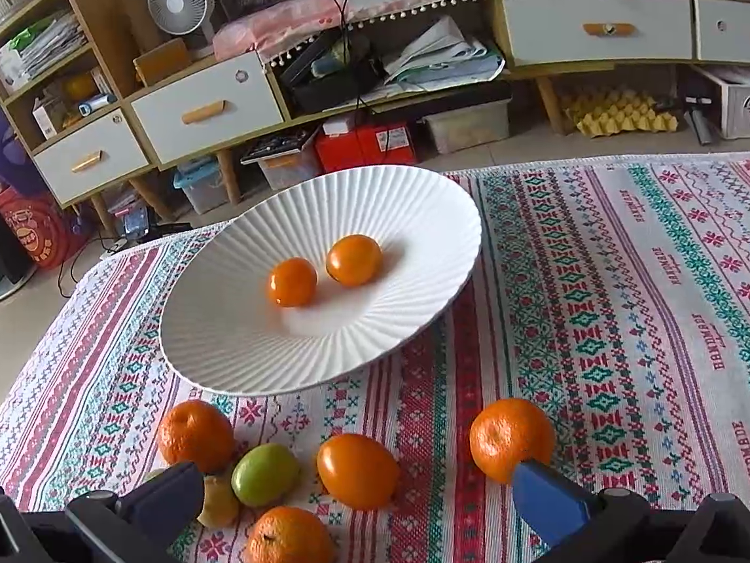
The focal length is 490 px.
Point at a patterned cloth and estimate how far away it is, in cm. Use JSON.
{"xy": [690, 315], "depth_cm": 22.5}
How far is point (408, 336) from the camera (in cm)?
21.7
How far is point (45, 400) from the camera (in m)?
0.361
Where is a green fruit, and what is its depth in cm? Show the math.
Pixel: (269, 469)
Edge pixels: (236, 495), (291, 453)
Size in the image = √((291 - 236)² + (495 - 453)²) = 69 px
Physical size ≈ 3.4 cm
Distance from the camera = focal length × physical size / size in the image = 490 × 3.4 / 69 = 24.1 cm
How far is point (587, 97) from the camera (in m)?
1.074
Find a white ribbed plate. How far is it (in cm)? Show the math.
Pixel: (225, 339)
Edge pixels: (164, 354), (474, 205)
Size in the image = √((474 - 164)² + (354 - 205)²) = 344 px
Physical size ≈ 20.4 cm
Distance from the camera = focal length × physical size / size in the image = 490 × 20.4 / 344 = 29.1 cm
